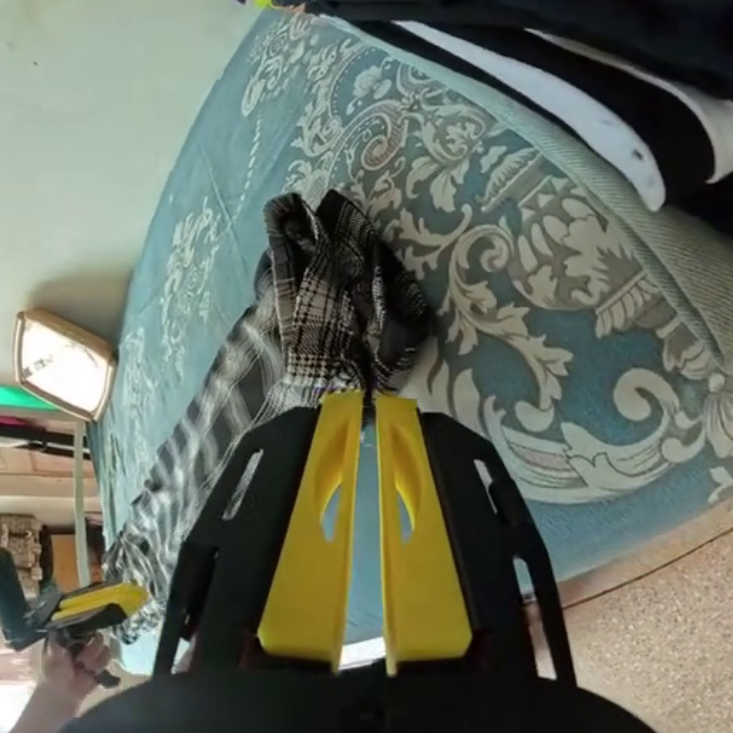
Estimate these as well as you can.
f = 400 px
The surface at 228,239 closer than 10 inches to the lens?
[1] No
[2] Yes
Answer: [1] No
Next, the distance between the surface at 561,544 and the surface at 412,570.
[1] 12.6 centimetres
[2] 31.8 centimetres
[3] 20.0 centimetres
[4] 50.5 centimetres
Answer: [1] 12.6 centimetres
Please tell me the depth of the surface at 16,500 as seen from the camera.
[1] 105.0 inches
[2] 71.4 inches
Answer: [2] 71.4 inches
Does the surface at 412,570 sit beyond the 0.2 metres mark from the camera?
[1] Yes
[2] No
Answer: [2] No
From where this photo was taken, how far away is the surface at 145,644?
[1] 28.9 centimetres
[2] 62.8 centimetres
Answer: [2] 62.8 centimetres
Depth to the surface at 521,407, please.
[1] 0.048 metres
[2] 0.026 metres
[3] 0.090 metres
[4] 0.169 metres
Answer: [4] 0.169 metres
